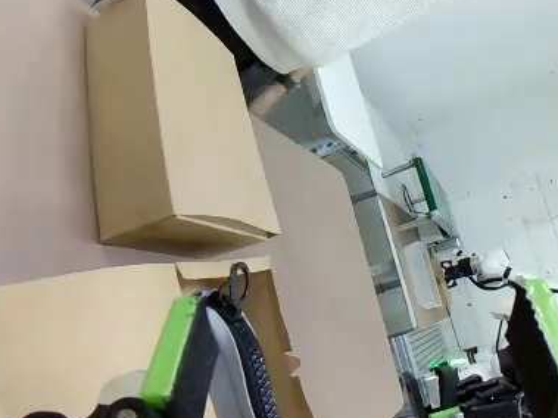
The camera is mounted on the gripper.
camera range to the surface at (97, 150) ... 48.1 cm
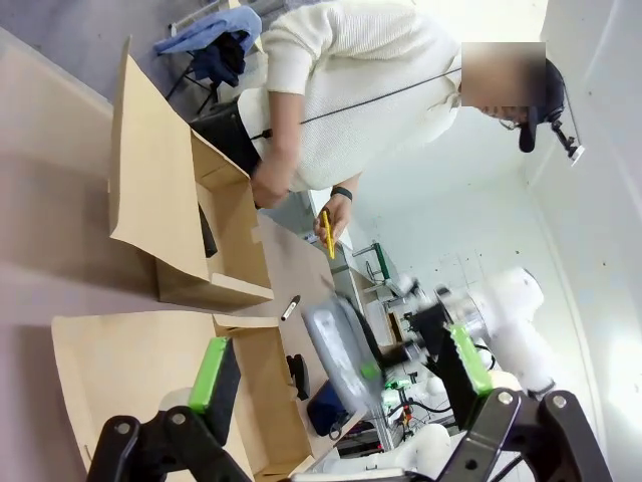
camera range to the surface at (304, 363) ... 80.2 cm
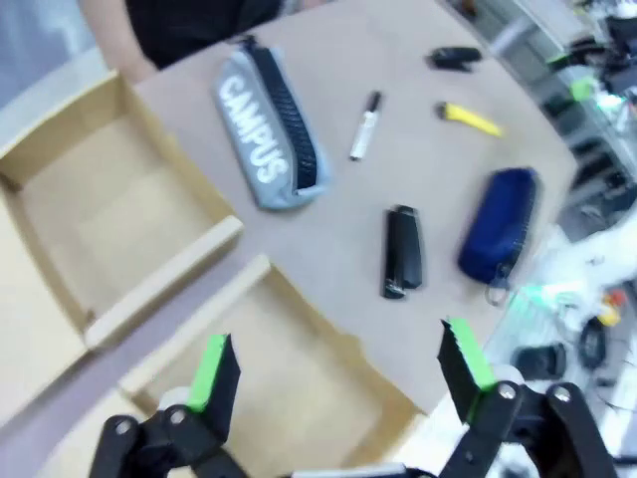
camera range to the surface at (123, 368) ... 33.2 cm
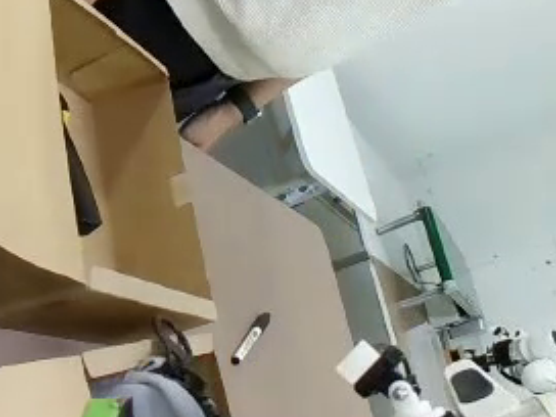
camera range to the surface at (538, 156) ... 363.2 cm
